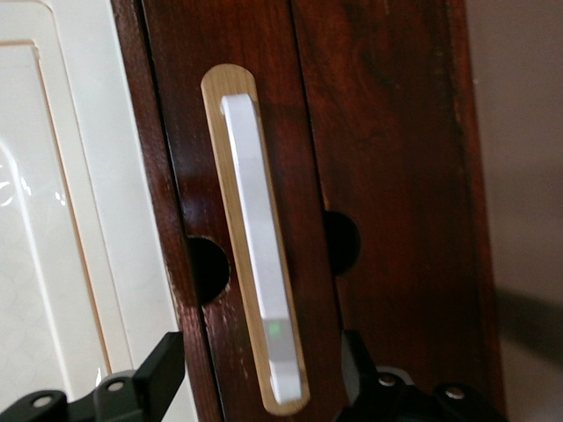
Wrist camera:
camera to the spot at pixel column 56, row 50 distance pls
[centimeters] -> Depth: 17.0 cm.
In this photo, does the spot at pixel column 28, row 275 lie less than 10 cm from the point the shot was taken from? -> no
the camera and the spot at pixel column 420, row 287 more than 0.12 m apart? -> yes
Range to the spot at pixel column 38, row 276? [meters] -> Roughly 0.180 m from the viewpoint.
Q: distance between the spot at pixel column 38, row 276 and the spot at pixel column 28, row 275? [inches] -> About 0.2 in, straight-line.
